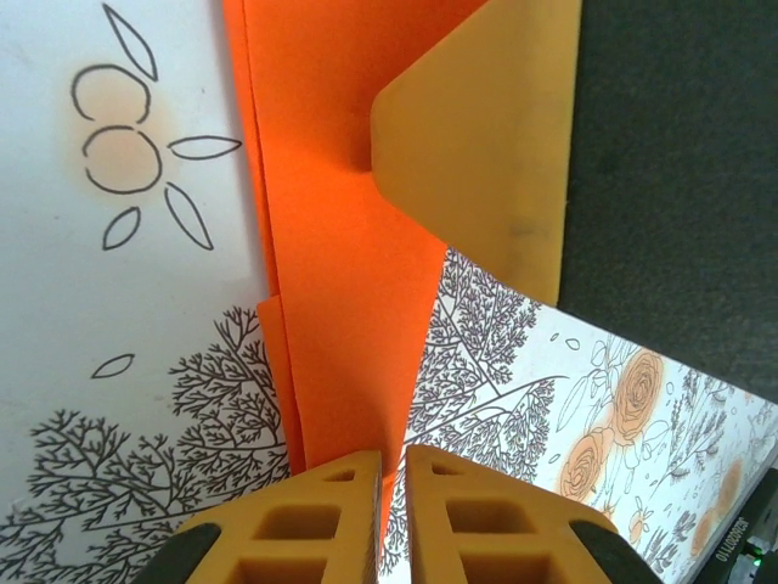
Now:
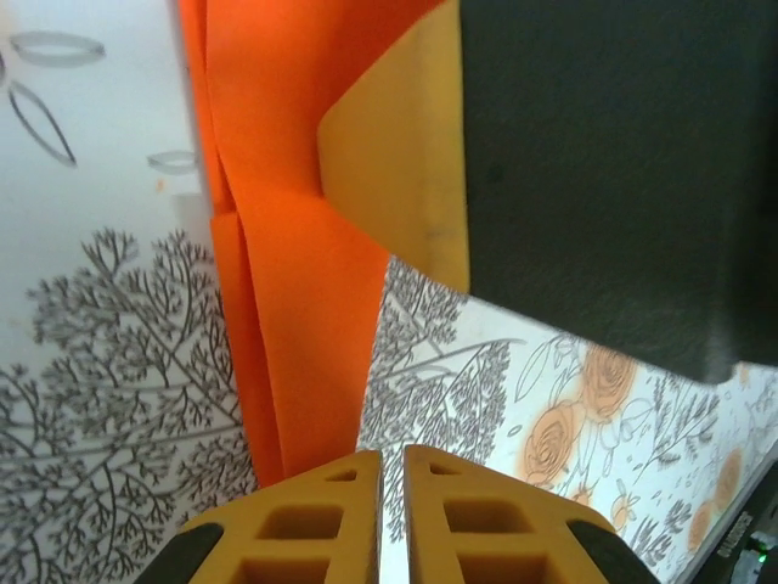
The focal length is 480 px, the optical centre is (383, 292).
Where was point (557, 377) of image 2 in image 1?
[592, 407]
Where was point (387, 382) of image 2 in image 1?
[453, 424]
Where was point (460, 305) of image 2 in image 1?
[516, 349]
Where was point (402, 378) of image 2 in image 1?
[466, 420]
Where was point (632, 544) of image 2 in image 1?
[644, 554]
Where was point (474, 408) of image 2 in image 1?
[522, 441]
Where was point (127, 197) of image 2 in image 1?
[252, 276]
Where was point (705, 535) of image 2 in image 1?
[706, 541]
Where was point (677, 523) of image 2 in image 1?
[683, 532]
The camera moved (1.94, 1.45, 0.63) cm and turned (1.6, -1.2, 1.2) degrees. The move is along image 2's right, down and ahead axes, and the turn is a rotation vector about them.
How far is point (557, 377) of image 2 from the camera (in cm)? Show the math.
In image 1: (592, 407)
Lens distortion: small
With the camera's turn undone = (592, 407) rotated by (-1.6, 1.2, -1.2) degrees = (608, 418)
Shift in x = 608 - 557 = 51 px
Pixels from centre = 608 - 383 = 225 px
Depth = (focal length * move right - pixels from centre * move ahead) / shift = (480 * 1.94 - 225 * 0.63) / 51 = (931.2 - 141.75) / 51 = 789.45 / 51 = 15.5 cm
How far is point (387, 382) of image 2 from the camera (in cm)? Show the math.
In image 1: (453, 424)
Lens distortion: small
With the camera's turn undone = (453, 424) rotated by (-1.6, 1.2, -1.2) degrees = (467, 437)
Shift in x = 467 - 387 = 80 px
Pixels from centre = 467 - 383 = 84 px
Depth = (focal length * move right - pixels from centre * move ahead) / shift = (480 * 1.94 - 84 * 0.63) / 80 = (931.2 - 52.92) / 80 = 878.28 / 80 = 11.0 cm
